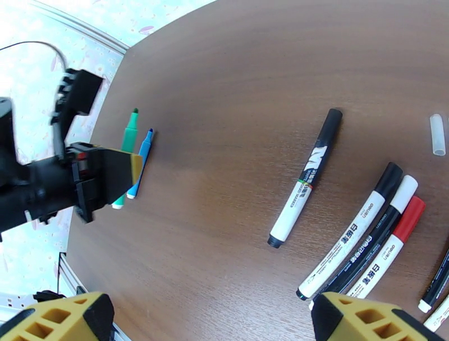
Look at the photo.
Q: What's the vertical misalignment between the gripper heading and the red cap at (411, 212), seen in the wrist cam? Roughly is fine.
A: Up 4 millimetres.
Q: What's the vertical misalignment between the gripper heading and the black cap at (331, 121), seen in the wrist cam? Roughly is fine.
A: Up 50 millimetres.
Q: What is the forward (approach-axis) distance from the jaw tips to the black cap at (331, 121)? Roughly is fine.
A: About 147 millimetres.
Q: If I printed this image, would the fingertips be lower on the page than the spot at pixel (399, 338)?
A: No.
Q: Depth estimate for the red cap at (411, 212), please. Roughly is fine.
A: About 139 millimetres.
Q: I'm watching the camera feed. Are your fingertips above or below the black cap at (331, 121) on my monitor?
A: Below.
